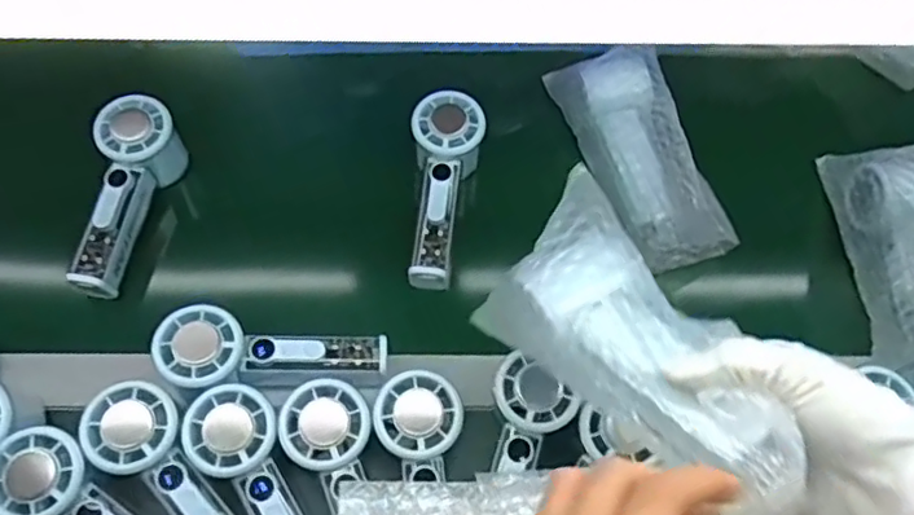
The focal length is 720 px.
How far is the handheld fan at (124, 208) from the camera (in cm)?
55.9
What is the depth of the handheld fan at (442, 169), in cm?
57.2
